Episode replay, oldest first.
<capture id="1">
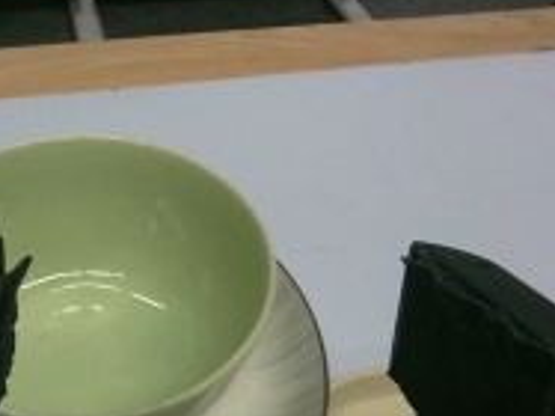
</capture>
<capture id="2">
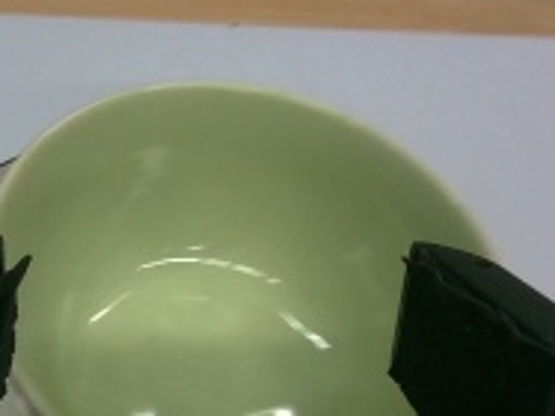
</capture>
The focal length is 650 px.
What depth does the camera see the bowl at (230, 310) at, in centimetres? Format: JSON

{"result_cm": 21.3}

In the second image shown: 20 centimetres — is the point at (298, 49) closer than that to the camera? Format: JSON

{"result": false}

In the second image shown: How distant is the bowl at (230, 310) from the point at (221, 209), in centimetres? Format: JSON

{"result_cm": 3.5}

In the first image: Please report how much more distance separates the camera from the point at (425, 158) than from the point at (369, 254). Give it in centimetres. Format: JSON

{"result_cm": 6.8}

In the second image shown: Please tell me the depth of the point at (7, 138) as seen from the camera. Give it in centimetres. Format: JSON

{"result_cm": 24.9}

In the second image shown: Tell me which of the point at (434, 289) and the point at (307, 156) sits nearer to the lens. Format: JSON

{"result": "point at (434, 289)"}

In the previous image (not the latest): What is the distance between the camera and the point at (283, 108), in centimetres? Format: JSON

{"result_cm": 40.5}

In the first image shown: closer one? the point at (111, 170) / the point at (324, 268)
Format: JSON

{"result": "point at (111, 170)"}

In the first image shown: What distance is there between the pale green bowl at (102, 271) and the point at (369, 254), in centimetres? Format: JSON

{"result_cm": 13.0}

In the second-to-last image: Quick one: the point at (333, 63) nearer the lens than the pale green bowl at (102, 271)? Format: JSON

{"result": false}

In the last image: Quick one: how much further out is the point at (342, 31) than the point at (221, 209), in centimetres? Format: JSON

{"result_cm": 15.6}

